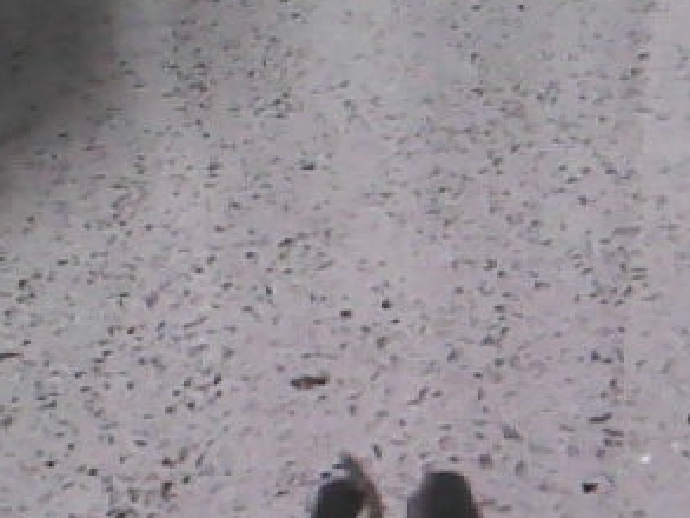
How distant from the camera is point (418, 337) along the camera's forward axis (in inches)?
7.81

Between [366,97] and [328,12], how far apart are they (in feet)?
0.152

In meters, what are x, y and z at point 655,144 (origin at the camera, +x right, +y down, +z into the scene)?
(0.065, -0.024, 0.239)

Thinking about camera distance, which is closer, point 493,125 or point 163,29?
point 493,125

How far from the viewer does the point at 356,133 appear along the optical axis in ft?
0.833

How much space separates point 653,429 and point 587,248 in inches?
1.83

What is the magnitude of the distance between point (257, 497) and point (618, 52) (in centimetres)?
15.1

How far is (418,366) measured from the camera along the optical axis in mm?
193

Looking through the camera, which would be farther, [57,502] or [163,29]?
[163,29]

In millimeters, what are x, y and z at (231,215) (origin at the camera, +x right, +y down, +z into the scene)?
(-23, -9, 233)

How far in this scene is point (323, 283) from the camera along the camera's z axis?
0.213 meters

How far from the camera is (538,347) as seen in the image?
19.4 cm

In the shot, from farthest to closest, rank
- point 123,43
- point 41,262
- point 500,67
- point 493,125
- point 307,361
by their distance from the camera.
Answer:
1. point 123,43
2. point 500,67
3. point 493,125
4. point 41,262
5. point 307,361

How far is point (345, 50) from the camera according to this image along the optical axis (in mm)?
285

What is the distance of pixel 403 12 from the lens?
0.979ft

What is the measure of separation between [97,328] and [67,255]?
2.5cm

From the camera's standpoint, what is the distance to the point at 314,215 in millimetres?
230

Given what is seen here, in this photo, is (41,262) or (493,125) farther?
(493,125)

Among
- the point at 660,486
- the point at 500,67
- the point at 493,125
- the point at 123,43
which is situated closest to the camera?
the point at 660,486

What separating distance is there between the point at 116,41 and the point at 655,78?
0.136m

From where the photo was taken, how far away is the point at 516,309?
20.2 cm

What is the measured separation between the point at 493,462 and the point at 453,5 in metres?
0.158

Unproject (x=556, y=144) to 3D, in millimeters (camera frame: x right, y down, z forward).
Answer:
(45, -24, 243)
